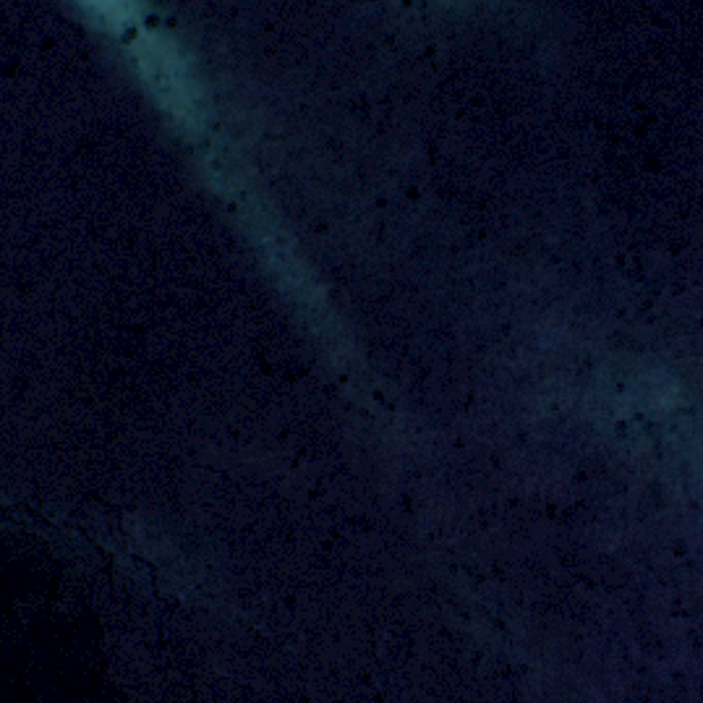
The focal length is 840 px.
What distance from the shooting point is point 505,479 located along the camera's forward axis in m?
0.77

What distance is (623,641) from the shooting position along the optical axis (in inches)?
28.7

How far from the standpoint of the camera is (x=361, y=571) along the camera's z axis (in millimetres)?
827

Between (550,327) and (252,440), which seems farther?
(252,440)

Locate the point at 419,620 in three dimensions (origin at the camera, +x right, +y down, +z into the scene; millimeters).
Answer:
(70, 267, 810)

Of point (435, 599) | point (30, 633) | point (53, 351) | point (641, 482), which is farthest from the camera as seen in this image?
point (30, 633)

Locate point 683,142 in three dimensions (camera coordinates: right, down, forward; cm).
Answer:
(32, -20, 76)

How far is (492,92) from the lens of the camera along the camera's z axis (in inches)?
31.2

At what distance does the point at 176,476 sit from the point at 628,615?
46cm

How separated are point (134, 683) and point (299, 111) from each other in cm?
62

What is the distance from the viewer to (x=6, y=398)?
2.96 feet

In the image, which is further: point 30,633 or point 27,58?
point 30,633

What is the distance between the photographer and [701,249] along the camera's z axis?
0.74 m

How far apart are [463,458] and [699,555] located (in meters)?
0.24

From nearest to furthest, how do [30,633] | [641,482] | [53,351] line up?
[641,482]
[53,351]
[30,633]

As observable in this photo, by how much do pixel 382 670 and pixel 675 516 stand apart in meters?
0.33

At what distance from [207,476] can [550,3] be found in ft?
1.85

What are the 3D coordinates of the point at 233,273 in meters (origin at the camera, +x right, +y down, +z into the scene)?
(-0.10, -0.07, 0.83)

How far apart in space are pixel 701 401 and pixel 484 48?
0.39m

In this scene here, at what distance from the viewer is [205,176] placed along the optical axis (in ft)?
2.74

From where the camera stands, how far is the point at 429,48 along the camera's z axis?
80cm

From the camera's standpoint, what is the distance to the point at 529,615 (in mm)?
767

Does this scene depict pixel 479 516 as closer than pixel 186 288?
Yes
